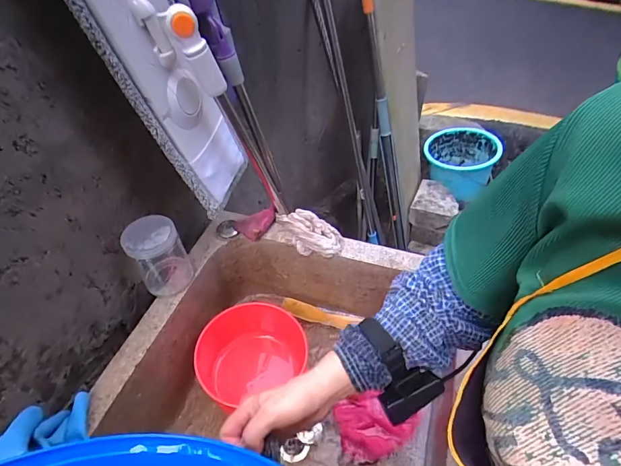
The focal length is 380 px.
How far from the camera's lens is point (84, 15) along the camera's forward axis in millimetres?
412

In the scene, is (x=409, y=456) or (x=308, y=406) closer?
(x=308, y=406)

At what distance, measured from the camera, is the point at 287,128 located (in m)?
1.22

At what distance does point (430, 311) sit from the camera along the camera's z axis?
40.9cm

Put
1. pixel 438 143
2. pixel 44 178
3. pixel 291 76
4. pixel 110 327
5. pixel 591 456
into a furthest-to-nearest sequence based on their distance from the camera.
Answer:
pixel 438 143 → pixel 291 76 → pixel 110 327 → pixel 44 178 → pixel 591 456

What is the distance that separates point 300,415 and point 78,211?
1.306ft

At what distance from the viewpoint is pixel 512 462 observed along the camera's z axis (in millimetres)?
236

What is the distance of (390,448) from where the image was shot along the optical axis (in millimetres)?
668

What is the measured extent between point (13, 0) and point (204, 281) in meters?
0.49

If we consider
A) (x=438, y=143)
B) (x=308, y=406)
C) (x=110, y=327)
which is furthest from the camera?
(x=438, y=143)

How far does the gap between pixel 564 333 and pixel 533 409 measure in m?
0.05

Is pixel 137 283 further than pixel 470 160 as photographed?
No

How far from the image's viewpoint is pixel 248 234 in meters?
0.76

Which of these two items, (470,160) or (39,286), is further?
(470,160)

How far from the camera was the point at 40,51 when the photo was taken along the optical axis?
0.43 m

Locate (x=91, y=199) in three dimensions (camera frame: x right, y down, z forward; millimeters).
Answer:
(-310, -47, 547)

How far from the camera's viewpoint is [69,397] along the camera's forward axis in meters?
0.58

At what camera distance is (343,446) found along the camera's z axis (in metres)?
0.68

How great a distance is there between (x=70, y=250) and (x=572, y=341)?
0.57m

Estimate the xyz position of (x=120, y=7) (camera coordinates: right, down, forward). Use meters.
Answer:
(-0.221, -0.263, 0.448)

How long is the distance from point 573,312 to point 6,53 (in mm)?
552

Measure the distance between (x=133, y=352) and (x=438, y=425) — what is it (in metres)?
0.48

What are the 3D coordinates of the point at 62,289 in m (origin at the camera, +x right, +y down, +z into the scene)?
(-0.338, 0.078, 0.524)
